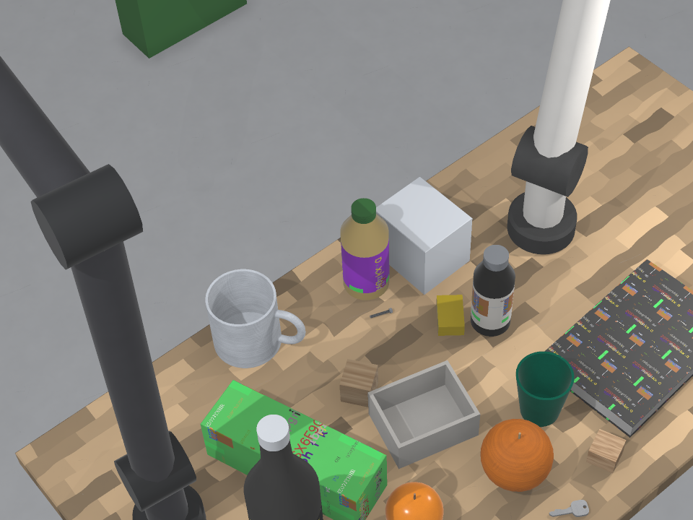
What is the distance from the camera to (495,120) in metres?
2.945

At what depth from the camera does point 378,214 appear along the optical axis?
1672 millimetres

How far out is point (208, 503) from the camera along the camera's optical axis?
1.528 meters

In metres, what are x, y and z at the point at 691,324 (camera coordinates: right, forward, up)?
(0.422, 1.628, -0.079)

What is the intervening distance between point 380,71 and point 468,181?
4.215 feet

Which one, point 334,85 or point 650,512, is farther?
point 334,85

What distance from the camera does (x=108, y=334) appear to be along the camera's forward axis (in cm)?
114.4

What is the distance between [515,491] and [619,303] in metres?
0.297

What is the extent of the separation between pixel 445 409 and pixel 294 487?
0.346 m

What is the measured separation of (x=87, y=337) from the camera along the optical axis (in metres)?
2.622

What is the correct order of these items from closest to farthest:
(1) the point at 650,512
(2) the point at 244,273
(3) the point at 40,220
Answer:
1. (3) the point at 40,220
2. (2) the point at 244,273
3. (1) the point at 650,512

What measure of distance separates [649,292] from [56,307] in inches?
54.90

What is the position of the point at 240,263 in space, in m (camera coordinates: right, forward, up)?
(-0.217, 2.723, -0.007)

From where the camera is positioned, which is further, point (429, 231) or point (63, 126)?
point (63, 126)

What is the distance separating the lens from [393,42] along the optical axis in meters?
3.111

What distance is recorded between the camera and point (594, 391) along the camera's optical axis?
157.4 centimetres

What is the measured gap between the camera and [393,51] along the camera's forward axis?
3092mm
